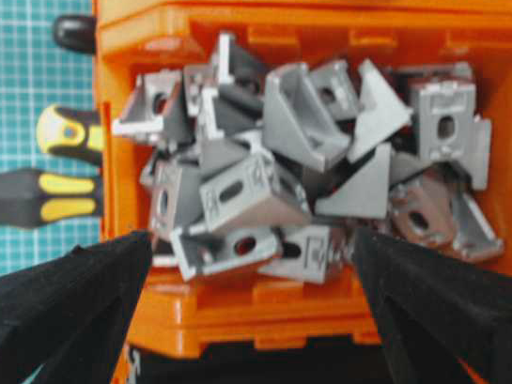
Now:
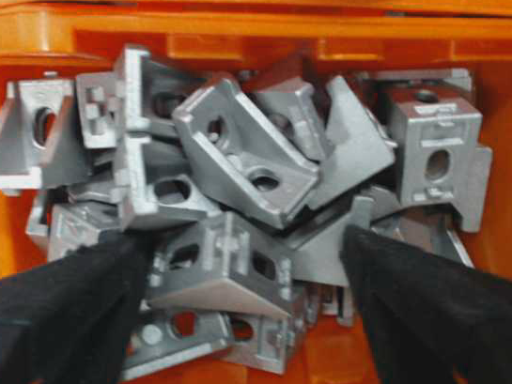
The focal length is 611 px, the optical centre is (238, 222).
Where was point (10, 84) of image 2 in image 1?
[139, 75]
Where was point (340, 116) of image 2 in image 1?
[369, 89]
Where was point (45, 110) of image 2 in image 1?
[161, 95]
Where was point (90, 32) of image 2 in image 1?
[198, 24]
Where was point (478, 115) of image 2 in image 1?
[473, 88]
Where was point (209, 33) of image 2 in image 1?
[275, 23]
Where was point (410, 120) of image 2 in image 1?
[421, 93]
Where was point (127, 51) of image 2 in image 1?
[221, 36]
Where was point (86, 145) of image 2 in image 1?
[189, 114]
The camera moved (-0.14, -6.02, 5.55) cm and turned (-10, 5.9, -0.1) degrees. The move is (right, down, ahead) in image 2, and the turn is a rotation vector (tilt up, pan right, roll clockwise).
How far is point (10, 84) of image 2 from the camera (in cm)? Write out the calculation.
Match in image 1: (139, 75)
Lens distortion: small
With the camera's turn undone = (139, 75) rotated by (10, -5.9, 0.1) degrees = (65, -49)
Disparity in y = -49 - 84 = -133 px
Pixels from centre = -49 - 222 = -271 px
Depth = (focal length × move down - pixels from centre × move ahead) / disparity = (611 × (-6.02) - (-271) × 5.55) / (-133) = (-3678.22 - (-1504.05)) / (-133) = -2174.17 / (-133) = 16.3 cm
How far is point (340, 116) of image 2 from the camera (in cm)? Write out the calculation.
Match in image 1: (369, 89)
Lens distortion: small
With the camera's turn undone = (369, 89) rotated by (10, -5.9, 0.1) degrees = (310, -25)
Disparity in y = -25 - 116 = -141 px
Pixels from centre = -25 - 222 = -247 px
Depth = (focal length × move down - pixels from centre × move ahead) / disparity = (611 × (-6.02) - (-247) × 5.55) / (-141) = (-3678.22 - (-1370.85)) / (-141) = -2307.37 / (-141) = 16.4 cm
